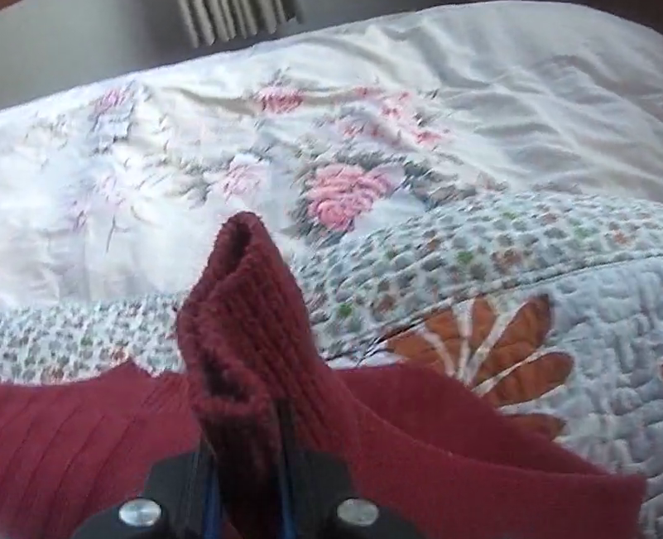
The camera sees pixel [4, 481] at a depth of 10.2 in.
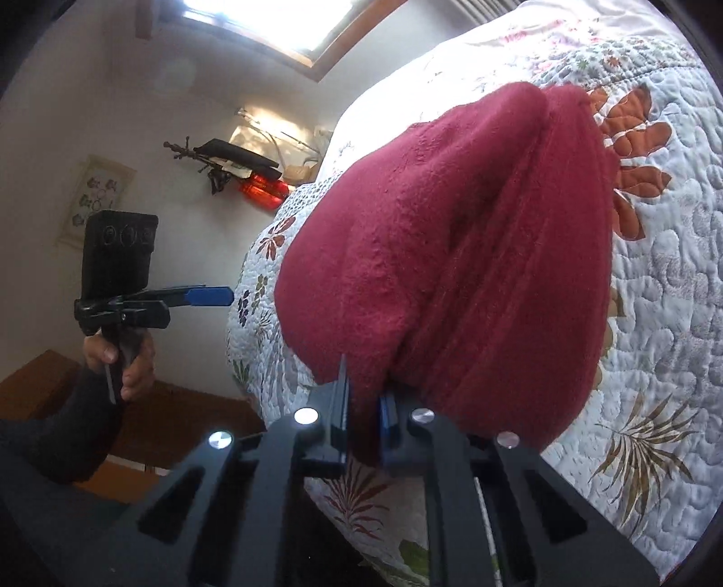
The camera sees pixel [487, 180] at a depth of 3.9 in.
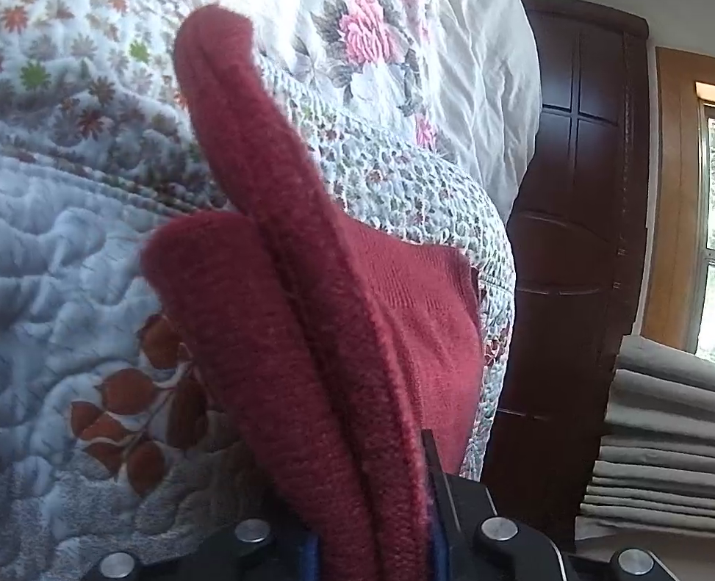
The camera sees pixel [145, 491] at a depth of 6.0 in.
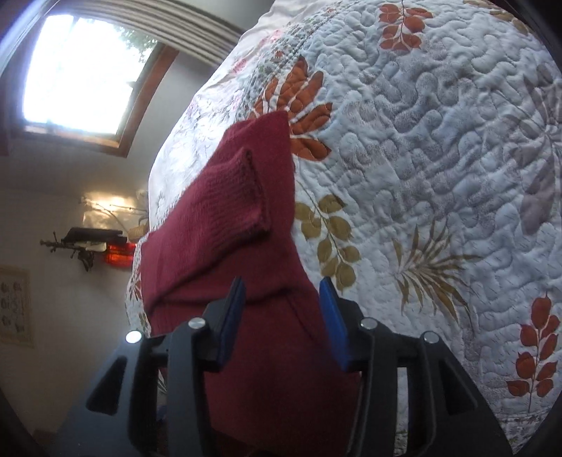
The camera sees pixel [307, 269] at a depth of 8.0 in.
